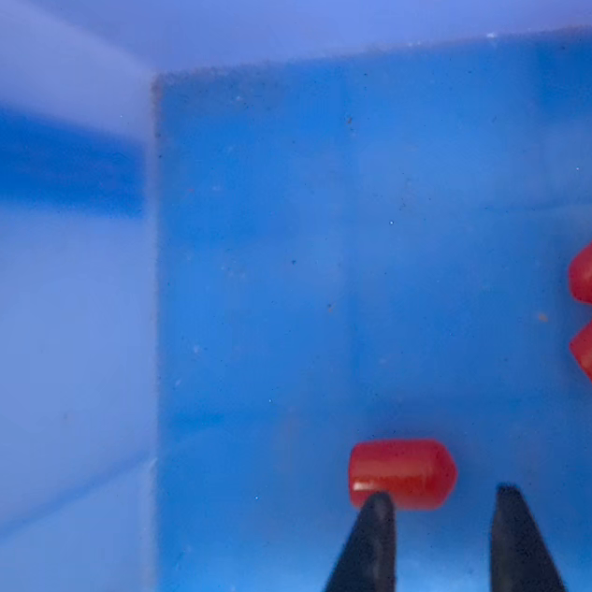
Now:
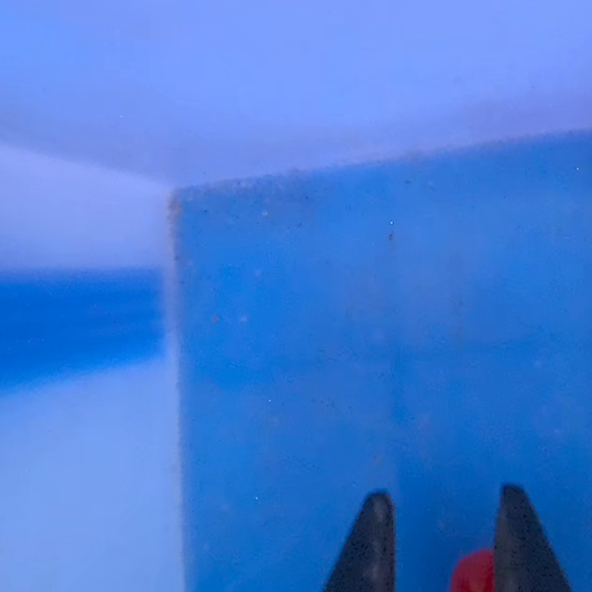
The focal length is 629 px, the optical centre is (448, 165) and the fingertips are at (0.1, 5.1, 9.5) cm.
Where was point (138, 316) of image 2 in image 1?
[123, 177]
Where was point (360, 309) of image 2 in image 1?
[318, 183]
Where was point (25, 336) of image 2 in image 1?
[30, 167]
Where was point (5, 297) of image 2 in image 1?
[14, 130]
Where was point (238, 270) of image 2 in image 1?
[212, 147]
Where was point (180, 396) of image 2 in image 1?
[157, 254]
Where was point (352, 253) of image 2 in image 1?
[313, 135]
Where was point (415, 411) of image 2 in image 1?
[363, 270]
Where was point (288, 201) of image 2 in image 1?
[259, 88]
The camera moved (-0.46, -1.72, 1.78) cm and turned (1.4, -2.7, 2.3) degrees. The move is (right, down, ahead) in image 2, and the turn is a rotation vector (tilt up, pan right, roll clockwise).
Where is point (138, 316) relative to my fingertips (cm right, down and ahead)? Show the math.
Same point in image 1: (123, 177)
Lens distortion: small
With the camera's turn undone = (123, 177) rotated by (-1.4, 2.7, -2.3) degrees = (160, 204)
Disparity in y = 204 - 316 = -112 px
Pixels from centre = 204 - 165 = 39 px
Depth = (focal length * move down - pixels from centre * move ahead) / disparity = (629 * (-1.72) - 39 * 1.78) / (-112) = (-1081.88 - 69.42) / (-112) = -1151.3 / (-112) = 10.3 cm
Right of the camera ≈ -5.1 cm
Down from the camera ≈ 2.3 cm
Offset = (right, down, depth) - fingertips = (-5.1, 2.3, 10.3) - (0.1, 5.1, 9.5) = (-5.2, -2.8, 0.8) cm
Between the fingers? no
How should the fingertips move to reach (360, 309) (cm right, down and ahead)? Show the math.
Same point in image 1: (318, 183)
Lens distortion: small, but non-square pixels can throw off triangulation
Depth ≈ 11.6 cm
Right of the camera ≈ -1.6 cm
Down from the camera ≈ 2.5 cm
Offset = (right, down, depth) - fingertips = (-1.6, 2.5, 11.6) - (0.1, 5.1, 9.5) = (-1.7, -2.6, 2.1) cm
Between the fingers? no
